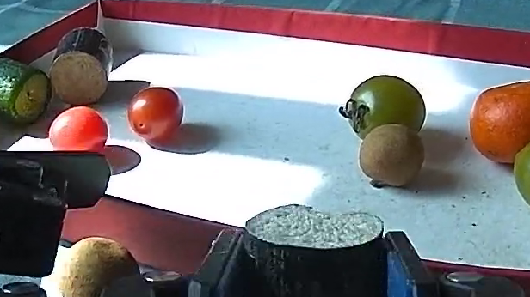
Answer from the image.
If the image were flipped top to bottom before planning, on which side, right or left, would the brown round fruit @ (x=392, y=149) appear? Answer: Right.
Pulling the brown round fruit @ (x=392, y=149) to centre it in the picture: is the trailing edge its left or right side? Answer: Right.
